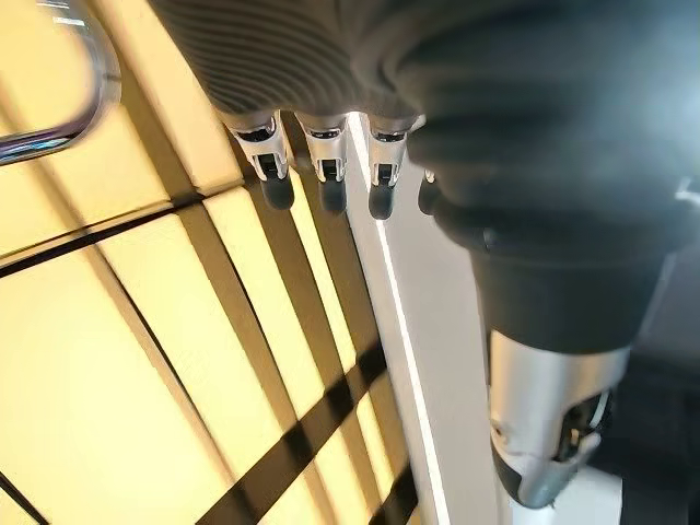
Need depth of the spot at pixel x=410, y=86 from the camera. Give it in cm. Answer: 5.9 cm or so.
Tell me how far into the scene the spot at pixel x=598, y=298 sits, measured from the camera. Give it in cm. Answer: Somewhere near 6.4 cm.
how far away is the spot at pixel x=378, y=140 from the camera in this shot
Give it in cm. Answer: The spot at pixel x=378, y=140 sits about 14.9 cm away.
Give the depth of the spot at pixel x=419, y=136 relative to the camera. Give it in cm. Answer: About 6.3 cm from the camera.
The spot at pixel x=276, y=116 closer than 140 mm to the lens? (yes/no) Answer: yes
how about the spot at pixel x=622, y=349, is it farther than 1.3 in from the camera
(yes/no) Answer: yes
